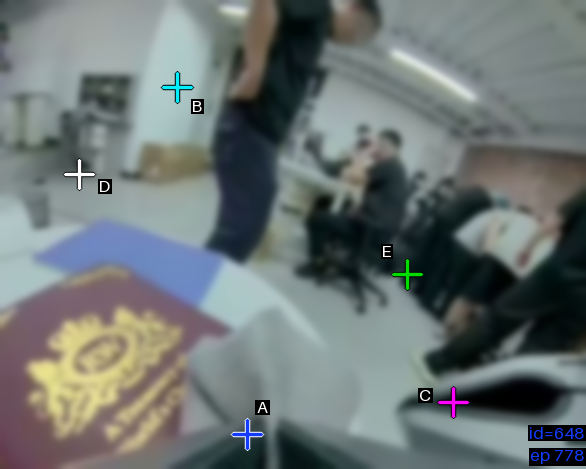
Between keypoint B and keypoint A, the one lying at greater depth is keypoint B.
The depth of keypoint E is 2.58 metres.
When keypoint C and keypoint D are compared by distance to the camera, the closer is keypoint C.
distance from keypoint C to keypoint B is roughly 4.04 metres
